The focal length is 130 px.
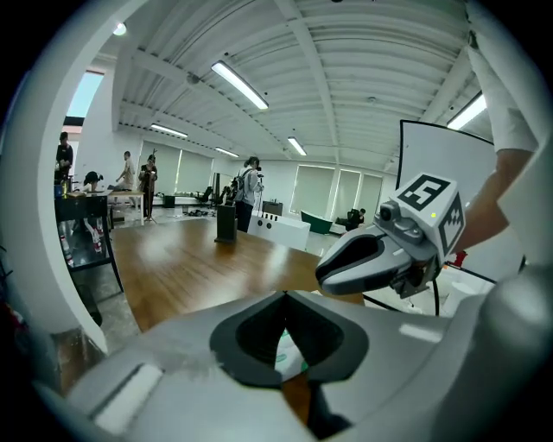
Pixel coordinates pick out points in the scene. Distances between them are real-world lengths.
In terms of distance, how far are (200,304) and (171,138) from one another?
625.9 cm

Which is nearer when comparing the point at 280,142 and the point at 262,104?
the point at 262,104

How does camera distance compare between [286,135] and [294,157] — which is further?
[294,157]

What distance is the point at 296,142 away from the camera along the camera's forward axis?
3.036 metres

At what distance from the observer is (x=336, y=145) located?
302.2 centimetres

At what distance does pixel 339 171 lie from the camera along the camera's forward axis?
4230mm

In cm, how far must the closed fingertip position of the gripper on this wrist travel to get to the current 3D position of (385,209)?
14.7

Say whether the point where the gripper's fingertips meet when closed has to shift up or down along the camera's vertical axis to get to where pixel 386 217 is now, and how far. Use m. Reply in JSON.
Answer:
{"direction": "up", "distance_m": 0.062}

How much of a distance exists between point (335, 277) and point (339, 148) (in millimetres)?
4252

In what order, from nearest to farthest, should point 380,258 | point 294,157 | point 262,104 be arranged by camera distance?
point 380,258, point 262,104, point 294,157

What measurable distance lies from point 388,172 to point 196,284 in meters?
5.391

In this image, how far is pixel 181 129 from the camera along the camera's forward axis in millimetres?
3115

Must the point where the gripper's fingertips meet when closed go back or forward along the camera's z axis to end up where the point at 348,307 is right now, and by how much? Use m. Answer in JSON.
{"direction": "back", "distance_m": 0.043}

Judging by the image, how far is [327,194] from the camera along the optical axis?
4485 millimetres

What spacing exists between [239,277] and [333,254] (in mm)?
269

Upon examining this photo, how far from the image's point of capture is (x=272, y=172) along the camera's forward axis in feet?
16.624

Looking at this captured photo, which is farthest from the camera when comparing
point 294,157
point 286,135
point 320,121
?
point 294,157

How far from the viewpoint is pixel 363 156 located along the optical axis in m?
3.401

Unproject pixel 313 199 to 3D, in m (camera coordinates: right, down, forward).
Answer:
(1.268, -0.887, 4.686)

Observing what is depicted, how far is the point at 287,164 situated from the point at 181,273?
523.7 centimetres

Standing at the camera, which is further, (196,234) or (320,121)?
(320,121)

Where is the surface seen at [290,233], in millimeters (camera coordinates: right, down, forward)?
(198, 165, 2166)

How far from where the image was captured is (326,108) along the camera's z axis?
67.97 inches

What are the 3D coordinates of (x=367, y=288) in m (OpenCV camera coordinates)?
(0.095, 0.070, 0.115)

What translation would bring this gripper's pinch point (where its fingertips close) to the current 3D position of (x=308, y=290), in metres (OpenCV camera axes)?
(0.071, 0.129, 0.218)

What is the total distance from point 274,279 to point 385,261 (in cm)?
30.3

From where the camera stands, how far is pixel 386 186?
3557 millimetres
